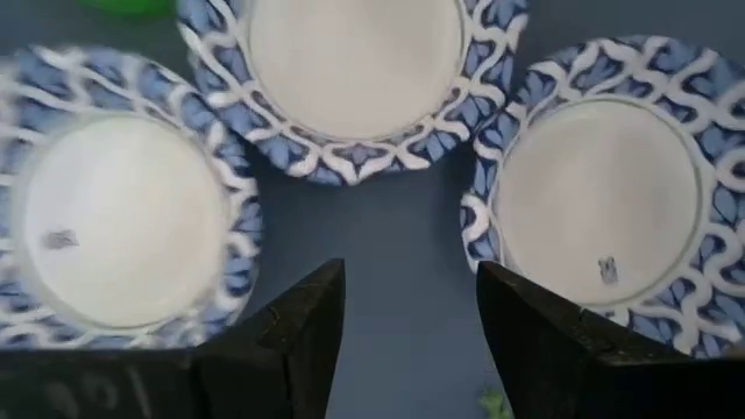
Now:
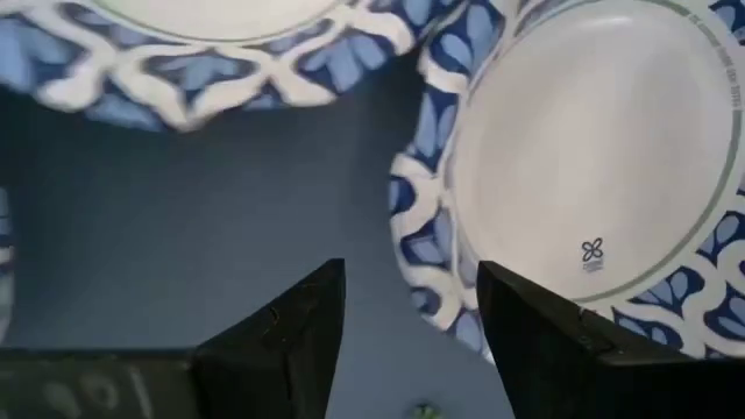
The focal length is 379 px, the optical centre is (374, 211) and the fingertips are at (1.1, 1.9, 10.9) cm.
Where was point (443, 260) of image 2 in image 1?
[495, 257]
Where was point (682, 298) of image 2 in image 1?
[681, 299]
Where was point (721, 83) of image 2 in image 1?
[679, 149]
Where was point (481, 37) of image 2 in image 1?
[506, 130]
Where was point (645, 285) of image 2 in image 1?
[652, 292]
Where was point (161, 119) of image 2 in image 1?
[344, 178]
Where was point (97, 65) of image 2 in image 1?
[314, 154]
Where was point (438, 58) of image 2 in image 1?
[483, 142]
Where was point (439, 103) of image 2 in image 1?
[486, 165]
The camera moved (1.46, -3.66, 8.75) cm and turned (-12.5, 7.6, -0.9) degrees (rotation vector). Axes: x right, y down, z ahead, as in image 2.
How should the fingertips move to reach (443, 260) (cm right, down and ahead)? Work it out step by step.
Match in image 1: (495, 257)
Lens distortion: small
Corrected for the turn = (495, 257) rotated by (12.5, -7.6, 0.9) degrees = (441, 175)
Parallax in y = 175 − 260 = -85 px
Pixels from centre = 175 − 211 = -36 px
Depth = (focal length × move down − pixels from centre × move ahead) ÷ parallax = (379 × (-3.66) − (-36) × 8.75) ÷ (-85) = (-1387.14 − (-315)) ÷ (-85) = -1072.14 ÷ (-85) = 12.6 cm
Right of the camera = (x − centre x) × depth ÷ focal length = (443 − 374) × 12.6 ÷ 379 = 2.3 cm
Down from the camera = (y − centre y) × depth ÷ focal length = (260 − 211) × 12.6 ÷ 379 = 1.6 cm
From the fingertips = (right, down, depth) − fingertips = (2.3, 1.6, 12.6) − (1.1, 1.9, 10.9) = (1.2, -0.3, 1.7) cm
Would the fingertips close on that exact spot? no
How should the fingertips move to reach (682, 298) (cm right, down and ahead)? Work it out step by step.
Match in image 1: (681, 299)
Lens distortion: small
Corrected for the turn = (681, 299) rotated by (12.5, -7.6, 0.9) degrees = (598, 215)
Parallax in x = 598 − 682 = -84 px
Pixels from centre = 598 − 374 = 224 px
Depth = (focal length × move right − pixels from centre × move ahead) ÷ parallax = (379 × 1.46 − 224 × 8.75) ÷ (-84) = (553.34 − 1960) ÷ (-84) = -1406.66 ÷ (-84) = 16.7 cm
Right of the camera ≈ 13.7 cm
Down from the camera ≈ 3.9 cm
From the fingertips = (right, down, depth) − fingertips = (13.7, 3.9, 16.7) − (1.1, 1.9, 10.9) = (12.6, 2.0, 5.8) cm
Would the fingertips close on that exact spot? no
